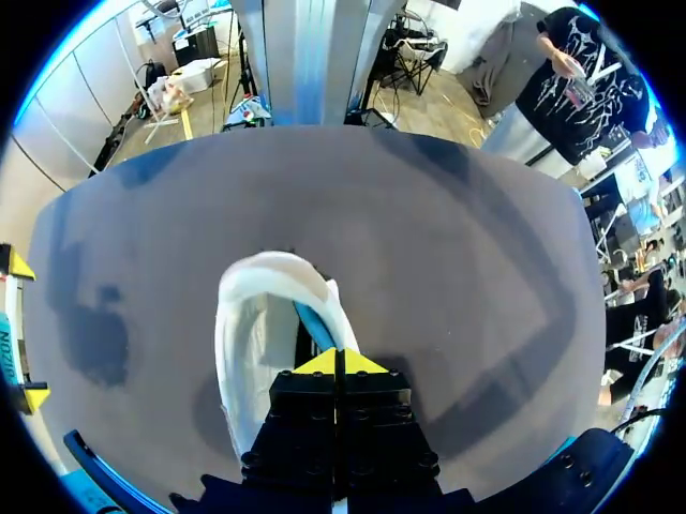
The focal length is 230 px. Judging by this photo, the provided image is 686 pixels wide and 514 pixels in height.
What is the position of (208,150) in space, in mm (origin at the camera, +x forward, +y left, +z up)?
(242, 180, 152)

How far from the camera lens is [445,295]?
8.97 inches

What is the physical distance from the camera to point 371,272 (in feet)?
0.74

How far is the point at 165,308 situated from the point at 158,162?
220 millimetres

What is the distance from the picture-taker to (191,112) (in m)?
1.21

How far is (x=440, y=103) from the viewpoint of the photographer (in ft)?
5.09

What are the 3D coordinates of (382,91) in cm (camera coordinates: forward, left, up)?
(145.8, -33.6, 140.7)

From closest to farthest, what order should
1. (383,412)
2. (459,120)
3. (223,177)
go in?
(383,412) < (223,177) < (459,120)

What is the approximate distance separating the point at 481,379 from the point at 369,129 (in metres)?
0.36

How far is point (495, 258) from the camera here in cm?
25.1

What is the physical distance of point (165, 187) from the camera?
0.22 m

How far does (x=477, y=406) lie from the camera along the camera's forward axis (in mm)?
195

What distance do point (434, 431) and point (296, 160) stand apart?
0.35 metres

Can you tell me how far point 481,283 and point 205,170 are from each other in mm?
372

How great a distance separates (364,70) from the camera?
45.8cm

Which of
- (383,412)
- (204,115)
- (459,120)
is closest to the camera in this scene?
(383,412)

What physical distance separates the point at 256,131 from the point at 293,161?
0.271 ft

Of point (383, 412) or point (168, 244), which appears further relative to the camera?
point (168, 244)

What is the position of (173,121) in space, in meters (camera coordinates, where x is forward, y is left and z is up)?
(1.166, 1.347, 1.127)

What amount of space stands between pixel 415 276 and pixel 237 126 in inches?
38.99

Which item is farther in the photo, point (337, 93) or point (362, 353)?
point (337, 93)

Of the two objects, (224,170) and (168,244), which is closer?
(168,244)

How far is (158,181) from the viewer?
22.1 cm
